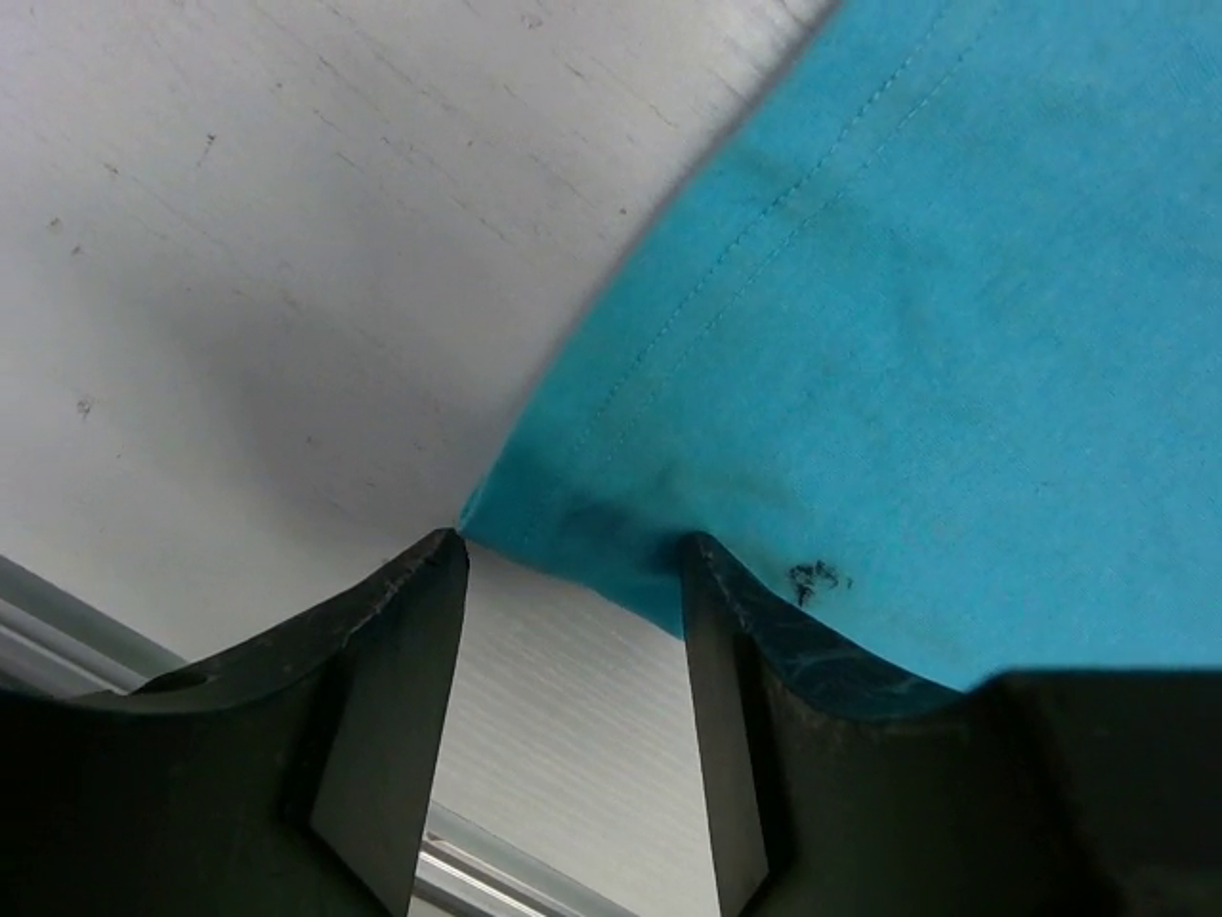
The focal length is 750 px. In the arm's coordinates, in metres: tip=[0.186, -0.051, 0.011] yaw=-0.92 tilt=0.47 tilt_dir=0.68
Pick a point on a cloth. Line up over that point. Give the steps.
Cloth: at (902, 354)
Where the gripper would land: (570, 545)
Error right in the image: about 0.059 m
Error up in the image: about 0.041 m
Image right, in the arm's axes = (cos(yaw), sin(yaw)) = (cos(-0.92), sin(-0.92)) = (0.606, -0.796)
Image up, in the arm's axes = (-sin(yaw), cos(yaw)) = (0.796, 0.606)
Move = error right * image right + error up * image up = 0.059 * (0.606, -0.796) + 0.041 * (0.796, 0.606) = (0.068, -0.022) m
New position = tip + move = (0.186, -0.051) + (0.068, -0.022) = (0.254, -0.073) m
Distance to move = sqrt(0.068^2 + (-0.022)^2) = 0.071 m
Lined up already (within 0.02 m)? 0.071 >= 0.02, so no
